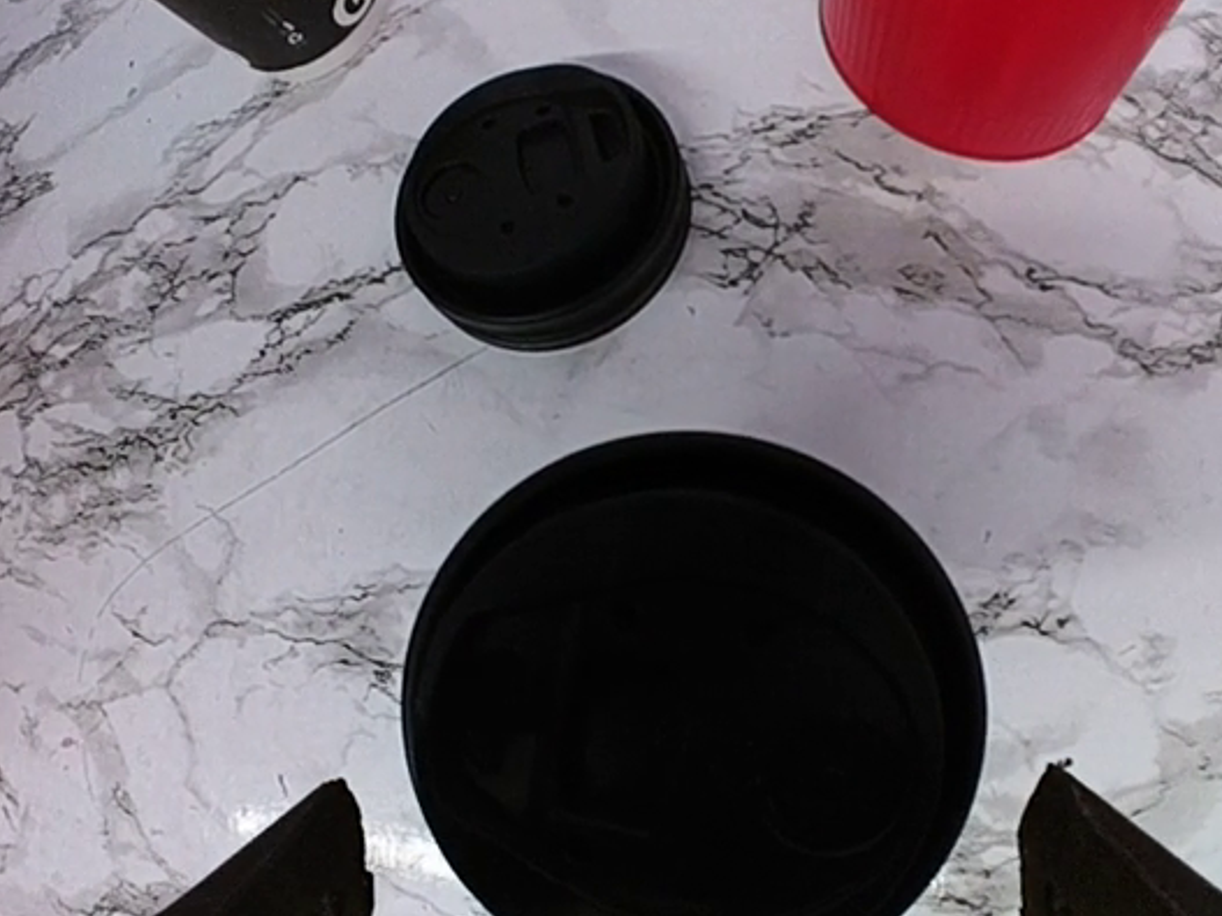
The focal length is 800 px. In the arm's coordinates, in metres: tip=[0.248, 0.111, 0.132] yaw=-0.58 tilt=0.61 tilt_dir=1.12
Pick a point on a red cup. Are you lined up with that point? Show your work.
Red cup: at (995, 10)
Spot straight below the gripper: (702, 805)
Offset right in the picture ~ 0.069 m
Offset up in the picture ~ 0.158 m
Picture right, in the arm's axes = (cos(yaw), sin(yaw)) = (cos(-0.58), sin(-0.58)) = (0.836, -0.548)
Picture up, in the arm's axes = (-sin(yaw), cos(yaw)) = (0.548, 0.836)
Move = offset right * picture right + offset up * picture up = 0.069 * (0.836, -0.548) + 0.158 * (0.548, 0.836) = (0.144, 0.094) m
Goal = tip + move = (0.248, 0.111) + (0.144, 0.094) = (0.392, 0.205) m
Distance to move = sqrt(0.144**2 + 0.094**2) = 0.172 m
Lined up (within 0.02 m)? 0.172 >= 0.02, so no
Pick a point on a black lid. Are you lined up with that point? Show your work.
Black lid: at (543, 205)
Spot straight below the gripper: (702, 805)
Offset right in the picture ~ -0.047 m
Offset up in the picture ~ 0.130 m
Picture right, in the arm's axes = (cos(yaw), sin(yaw)) = (cos(-0.58), sin(-0.58)) = (0.836, -0.548)
Picture up, in the arm's axes = (-sin(yaw), cos(yaw)) = (0.548, 0.836)
Move = offset right * picture right + offset up * picture up = -0.047 * (0.836, -0.548) + 0.130 * (0.548, 0.836) = (0.032, 0.134) m
Goal = tip + move = (0.248, 0.111) + (0.032, 0.134) = (0.280, 0.245) m
Distance to move = sqrt(0.032**2 + 0.134**2) = 0.138 m
Lined up (within 0.02 m)? 0.138 >= 0.02, so no
